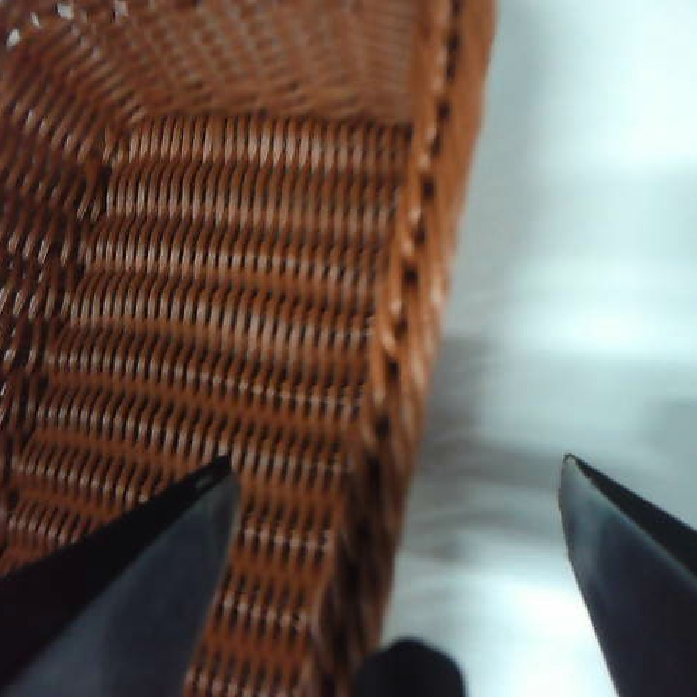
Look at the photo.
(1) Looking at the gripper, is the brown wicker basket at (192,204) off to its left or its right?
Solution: Left, I think.
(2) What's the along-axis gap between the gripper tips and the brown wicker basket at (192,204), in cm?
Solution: 12.8 cm more.
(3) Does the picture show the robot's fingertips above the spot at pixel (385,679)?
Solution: Yes.
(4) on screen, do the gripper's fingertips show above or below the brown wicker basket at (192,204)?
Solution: The gripper's fingertips appear below the brown wicker basket at (192,204) in the image.
